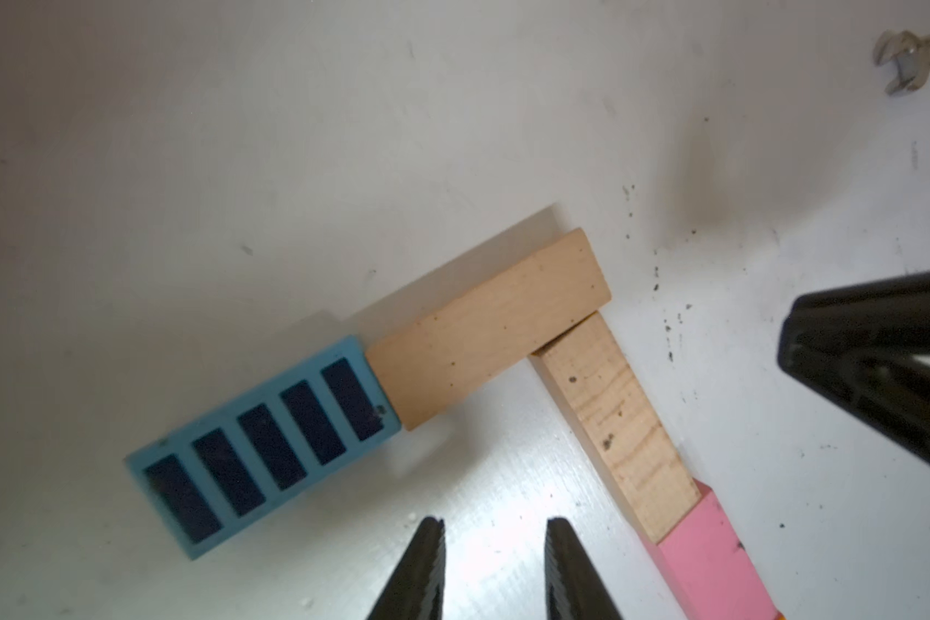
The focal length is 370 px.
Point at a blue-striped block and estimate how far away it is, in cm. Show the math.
Position in the image: (237, 463)
Opposite edges: (239, 396), (293, 497)
Apparent size = √((293 - 239)² + (497 - 396)²) = 115 px
Actual size ≈ 2.7 cm
Distance = focal length · actual size / apparent size = 370 · 2.7 / 115 = 8.7 cm
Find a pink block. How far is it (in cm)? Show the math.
Position in the image: (702, 559)
Opposite edges: (675, 595), (747, 555)
Apparent size = √((747 - 675)² + (595 - 555)²) = 82 px
Actual size ≈ 3.0 cm
Distance = focal length · actual size / apparent size = 370 · 3.0 / 82 = 13.5 cm
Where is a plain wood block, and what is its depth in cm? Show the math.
Position in the image: (581, 364)
Opposite edges: (564, 334), (676, 524)
Apparent size = √((676 - 564)² + (524 - 334)²) = 221 px
Actual size ≈ 7.5 cm
Distance = focal length · actual size / apparent size = 370 · 7.5 / 221 = 12.6 cm
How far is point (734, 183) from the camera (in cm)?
13.9
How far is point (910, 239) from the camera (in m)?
0.168
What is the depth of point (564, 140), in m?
0.119
